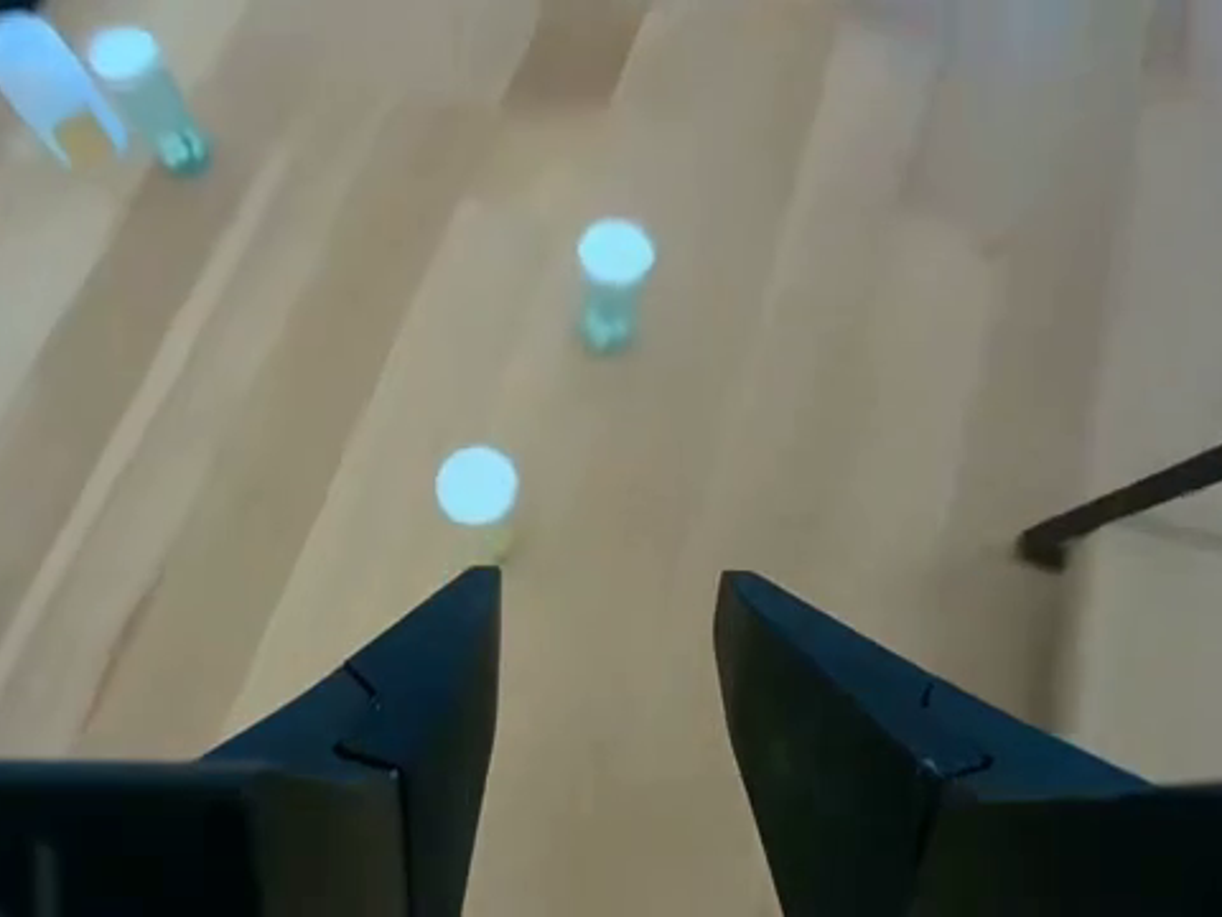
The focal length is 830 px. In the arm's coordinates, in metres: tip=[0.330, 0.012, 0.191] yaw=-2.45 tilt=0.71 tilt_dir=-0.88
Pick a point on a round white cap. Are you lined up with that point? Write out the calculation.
Round white cap: at (474, 485)
Where the gripper would land, going straight down: (568, 719)
Error right in the picture ≈ -0.031 m
Error up in the picture ≈ 0.068 m
Picture right, in the arm's axes = (cos(yaw), sin(yaw)) = (cos(-2.45), sin(-2.45)) = (-0.770, -0.638)
Picture up, in the arm's axes = (-sin(yaw), cos(yaw)) = (0.638, -0.770)
Move = error right * picture right + error up * picture up = -0.031 * (-0.770, -0.638) + 0.068 * (0.638, -0.770) = (0.067, -0.033) m
New position = tip + move = (0.330, 0.012) + (0.067, -0.033) = (0.397, -0.021) m
Distance to move = sqrt(0.067^2 + (-0.033)^2) = 0.075 m
Lined up (within 0.02 m)? 0.075 >= 0.02, so no
